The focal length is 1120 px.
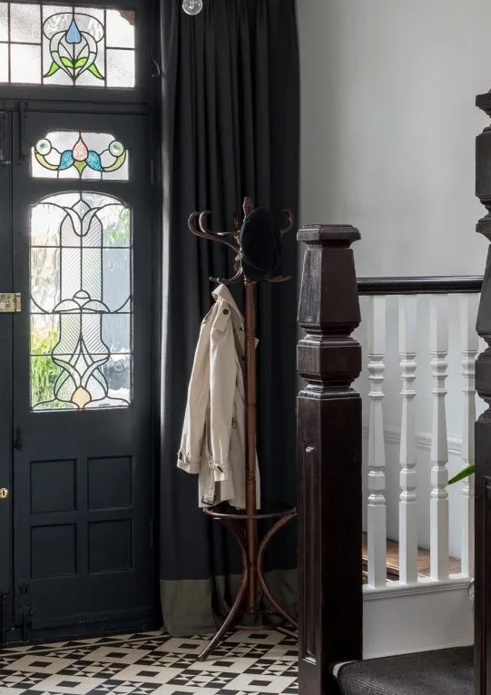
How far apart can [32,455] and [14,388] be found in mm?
323

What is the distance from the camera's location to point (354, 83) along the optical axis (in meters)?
5.06

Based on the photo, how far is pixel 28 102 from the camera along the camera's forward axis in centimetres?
524

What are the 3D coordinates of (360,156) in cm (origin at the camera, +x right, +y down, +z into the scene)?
(52, -86, 501)

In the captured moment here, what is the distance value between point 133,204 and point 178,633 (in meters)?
2.06

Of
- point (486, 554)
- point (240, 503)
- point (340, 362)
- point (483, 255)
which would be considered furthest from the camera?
point (240, 503)

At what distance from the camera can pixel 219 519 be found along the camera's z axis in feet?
16.0

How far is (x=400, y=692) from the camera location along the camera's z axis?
2.87 metres

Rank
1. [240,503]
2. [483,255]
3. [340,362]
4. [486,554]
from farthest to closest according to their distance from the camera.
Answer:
[240,503]
[483,255]
[340,362]
[486,554]

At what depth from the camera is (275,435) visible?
553 centimetres

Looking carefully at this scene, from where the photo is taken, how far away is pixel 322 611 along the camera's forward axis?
312 cm

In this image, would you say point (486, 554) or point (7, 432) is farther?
point (7, 432)

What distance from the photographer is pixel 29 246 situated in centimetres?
525

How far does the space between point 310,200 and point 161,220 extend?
0.74 m

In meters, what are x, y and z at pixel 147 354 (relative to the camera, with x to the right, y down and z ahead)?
(-0.48, 0.03, 5.45)

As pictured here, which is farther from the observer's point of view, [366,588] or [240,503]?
[240,503]

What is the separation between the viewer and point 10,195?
17.2 feet

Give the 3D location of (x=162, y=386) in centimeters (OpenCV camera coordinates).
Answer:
(-40, 18, 532)

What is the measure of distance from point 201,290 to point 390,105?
1.26 metres

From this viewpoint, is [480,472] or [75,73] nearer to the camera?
[480,472]

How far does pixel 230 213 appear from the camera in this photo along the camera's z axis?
5352 millimetres

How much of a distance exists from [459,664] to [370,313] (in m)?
1.05

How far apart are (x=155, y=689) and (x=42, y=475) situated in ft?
4.08
